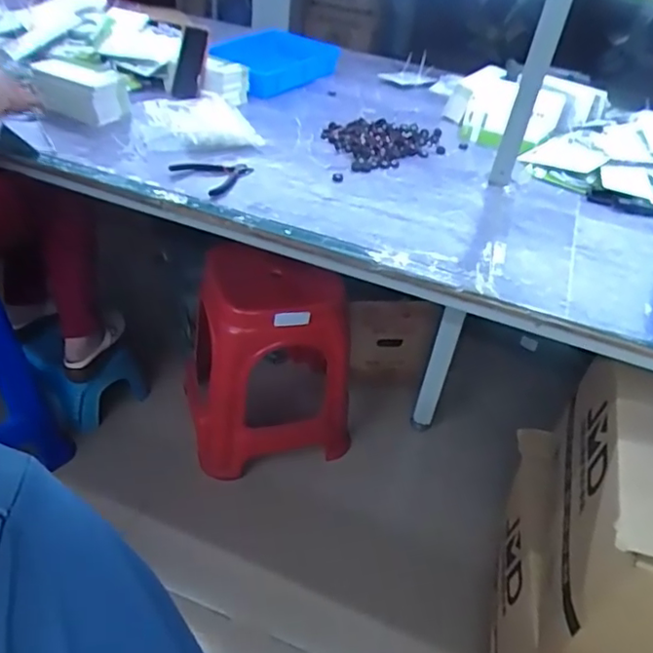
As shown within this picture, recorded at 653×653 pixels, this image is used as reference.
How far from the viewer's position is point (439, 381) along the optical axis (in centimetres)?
157.0

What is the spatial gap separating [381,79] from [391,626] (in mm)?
1431

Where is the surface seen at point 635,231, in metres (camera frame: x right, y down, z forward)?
(0.588, -0.181, 1.094)

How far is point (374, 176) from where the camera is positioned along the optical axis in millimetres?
1150

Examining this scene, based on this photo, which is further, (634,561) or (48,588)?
(634,561)

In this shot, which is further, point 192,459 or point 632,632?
point 192,459

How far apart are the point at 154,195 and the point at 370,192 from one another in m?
0.398

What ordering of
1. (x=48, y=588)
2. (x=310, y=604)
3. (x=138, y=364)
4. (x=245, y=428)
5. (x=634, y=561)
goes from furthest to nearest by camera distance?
(x=138, y=364) → (x=245, y=428) → (x=310, y=604) → (x=634, y=561) → (x=48, y=588)

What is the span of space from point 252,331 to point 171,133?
1.428 feet

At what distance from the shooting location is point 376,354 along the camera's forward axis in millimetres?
1663

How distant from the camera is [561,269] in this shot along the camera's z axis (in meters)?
0.960

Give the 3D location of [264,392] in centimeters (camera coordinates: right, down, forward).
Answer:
(-19.9, 21.1, 184.8)

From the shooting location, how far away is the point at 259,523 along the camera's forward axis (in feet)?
4.316

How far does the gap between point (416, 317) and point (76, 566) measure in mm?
1381

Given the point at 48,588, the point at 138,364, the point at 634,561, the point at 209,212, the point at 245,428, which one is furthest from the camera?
the point at 138,364

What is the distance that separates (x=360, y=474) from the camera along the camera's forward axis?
1.505 metres

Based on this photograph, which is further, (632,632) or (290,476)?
(290,476)

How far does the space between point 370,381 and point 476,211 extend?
74.6 cm

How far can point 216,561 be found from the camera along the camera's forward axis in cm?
125.4

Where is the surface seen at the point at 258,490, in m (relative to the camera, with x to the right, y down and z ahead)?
(-0.164, 0.397, 1.391)

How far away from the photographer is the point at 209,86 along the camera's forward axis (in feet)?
4.621

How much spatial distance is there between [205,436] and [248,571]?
1.125ft

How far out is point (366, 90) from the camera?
63.99 inches
